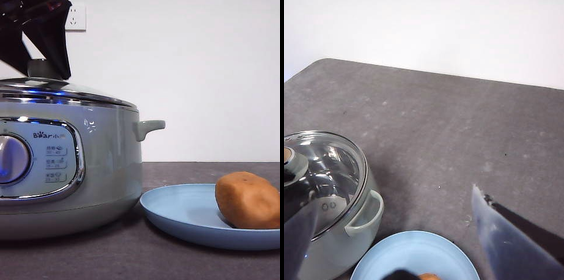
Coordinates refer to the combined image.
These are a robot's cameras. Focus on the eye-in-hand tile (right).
> Along the tool's pointing axis, how far past the tip is the lid seen at (x=337, y=165) in inches?
15.0 in
> How far should I advance the hand so its fingertips are level with the plate seen at (x=380, y=269) in inches?
9.2 in
> Horizontal and vertical move so the jaws point at the plate seen at (x=380, y=269) in inches?
1.0 in left, 11.0 in down
> With respect to the gripper, is the lid seen at (x=337, y=165) located on the left or on the right?
Left
